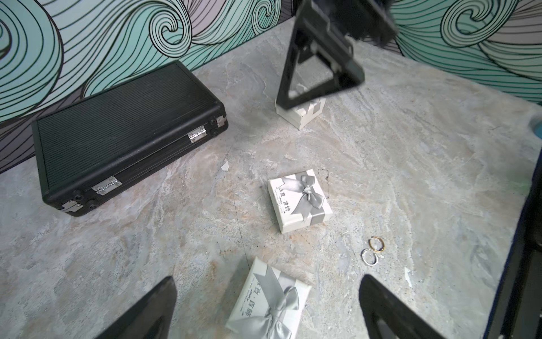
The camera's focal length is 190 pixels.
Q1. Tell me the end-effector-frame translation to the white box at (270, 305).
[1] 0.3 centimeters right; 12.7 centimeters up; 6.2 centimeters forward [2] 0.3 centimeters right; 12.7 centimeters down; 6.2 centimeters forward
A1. 2

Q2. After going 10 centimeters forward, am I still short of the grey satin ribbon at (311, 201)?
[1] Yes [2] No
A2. 1

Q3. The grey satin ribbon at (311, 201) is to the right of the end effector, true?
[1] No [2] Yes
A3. 2

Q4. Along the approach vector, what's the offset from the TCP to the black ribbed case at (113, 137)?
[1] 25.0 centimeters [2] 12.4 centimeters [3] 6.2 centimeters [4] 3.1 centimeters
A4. 1

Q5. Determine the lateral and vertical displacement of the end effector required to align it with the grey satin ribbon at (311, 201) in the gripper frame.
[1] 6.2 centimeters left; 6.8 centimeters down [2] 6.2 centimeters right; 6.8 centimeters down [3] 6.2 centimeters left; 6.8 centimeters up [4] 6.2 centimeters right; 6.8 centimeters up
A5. 2

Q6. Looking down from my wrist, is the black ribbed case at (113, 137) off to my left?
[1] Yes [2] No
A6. 1

